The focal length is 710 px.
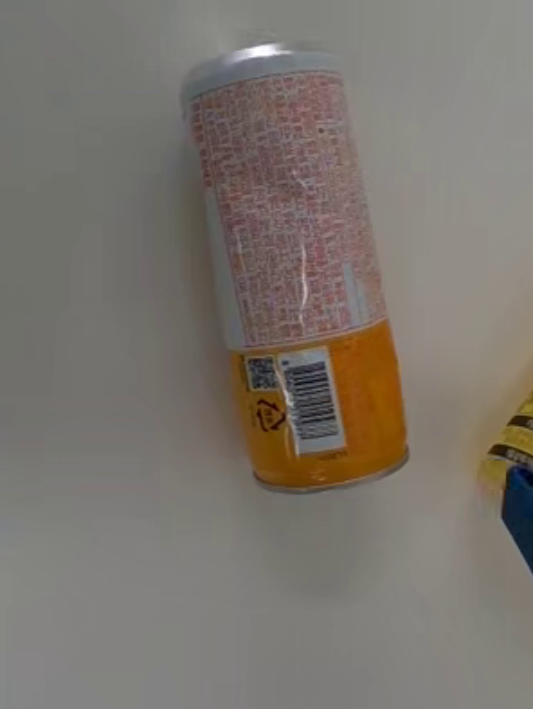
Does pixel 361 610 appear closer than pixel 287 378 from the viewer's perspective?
No

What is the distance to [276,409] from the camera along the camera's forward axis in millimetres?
214

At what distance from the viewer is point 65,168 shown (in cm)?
23.1

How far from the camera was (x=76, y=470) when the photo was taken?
24.1 centimetres

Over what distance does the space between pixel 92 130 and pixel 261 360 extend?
0.099 m

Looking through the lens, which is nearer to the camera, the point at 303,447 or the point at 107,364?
the point at 303,447

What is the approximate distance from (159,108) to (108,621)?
17.8cm

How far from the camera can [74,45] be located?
8.95 inches

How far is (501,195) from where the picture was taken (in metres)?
0.280

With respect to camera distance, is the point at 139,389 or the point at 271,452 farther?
the point at 139,389

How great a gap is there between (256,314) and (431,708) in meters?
0.183

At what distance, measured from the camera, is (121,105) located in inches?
9.21

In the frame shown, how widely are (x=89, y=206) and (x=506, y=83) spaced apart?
0.173m

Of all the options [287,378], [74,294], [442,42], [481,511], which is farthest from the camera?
[481,511]

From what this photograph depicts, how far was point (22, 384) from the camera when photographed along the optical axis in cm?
23.3

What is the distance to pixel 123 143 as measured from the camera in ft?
0.772

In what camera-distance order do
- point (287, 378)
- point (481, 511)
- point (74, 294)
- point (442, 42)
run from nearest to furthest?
1. point (287, 378)
2. point (74, 294)
3. point (442, 42)
4. point (481, 511)

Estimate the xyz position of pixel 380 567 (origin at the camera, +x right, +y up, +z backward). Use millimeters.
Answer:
(43, -81, -278)

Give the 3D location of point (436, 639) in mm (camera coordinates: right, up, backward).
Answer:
(66, -111, -288)

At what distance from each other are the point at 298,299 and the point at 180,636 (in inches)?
5.20

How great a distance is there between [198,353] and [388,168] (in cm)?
10.0

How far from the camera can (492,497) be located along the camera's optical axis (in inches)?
11.41

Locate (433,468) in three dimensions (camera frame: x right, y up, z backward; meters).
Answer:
(0.064, -0.044, -0.281)
